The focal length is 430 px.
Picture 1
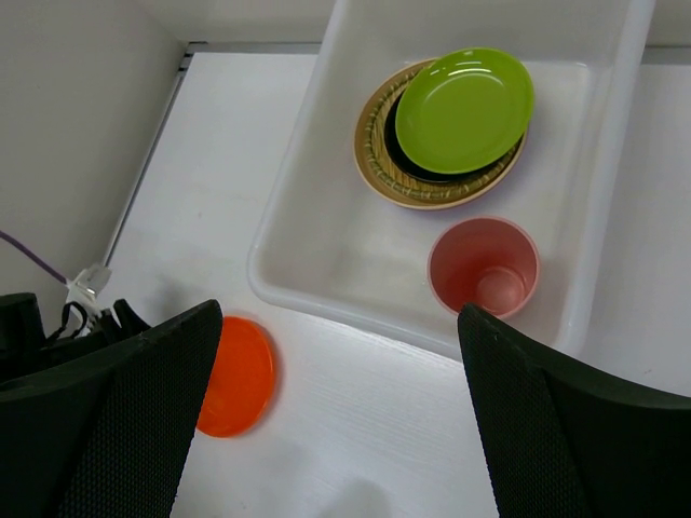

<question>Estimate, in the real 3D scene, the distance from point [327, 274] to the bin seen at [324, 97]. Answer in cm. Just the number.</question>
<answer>20.8</answer>
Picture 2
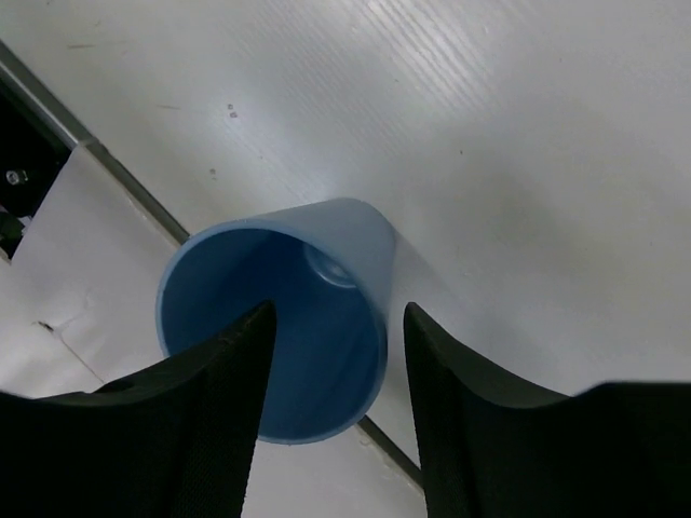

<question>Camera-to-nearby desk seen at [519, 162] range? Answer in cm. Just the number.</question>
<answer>23.0</answer>
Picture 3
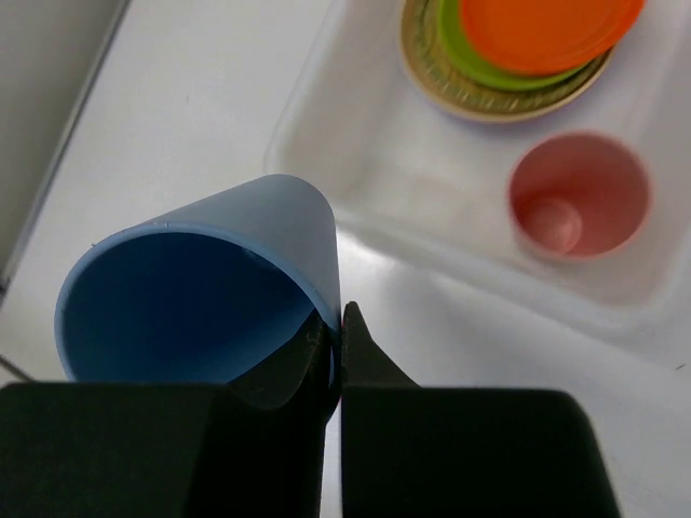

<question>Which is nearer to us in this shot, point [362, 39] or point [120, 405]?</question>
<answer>point [120, 405]</answer>
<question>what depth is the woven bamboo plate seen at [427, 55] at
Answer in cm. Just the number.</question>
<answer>40.2</answer>
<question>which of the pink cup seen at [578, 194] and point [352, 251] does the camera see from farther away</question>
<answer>point [352, 251]</answer>
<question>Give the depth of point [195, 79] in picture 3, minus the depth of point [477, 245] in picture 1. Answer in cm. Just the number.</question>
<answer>13.8</answer>
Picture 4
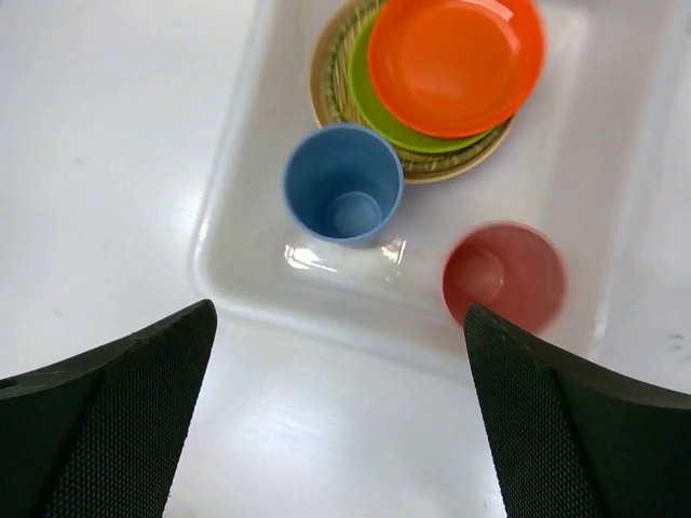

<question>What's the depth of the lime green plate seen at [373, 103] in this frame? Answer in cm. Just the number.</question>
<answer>38.1</answer>
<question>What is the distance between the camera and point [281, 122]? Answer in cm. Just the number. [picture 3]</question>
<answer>34.6</answer>
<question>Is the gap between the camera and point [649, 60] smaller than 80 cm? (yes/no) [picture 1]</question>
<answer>yes</answer>
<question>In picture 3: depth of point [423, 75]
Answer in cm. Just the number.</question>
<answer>40.1</answer>
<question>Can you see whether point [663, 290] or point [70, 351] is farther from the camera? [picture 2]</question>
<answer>point [70, 351]</answer>
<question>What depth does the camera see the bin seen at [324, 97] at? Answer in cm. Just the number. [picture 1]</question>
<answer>46.7</answer>
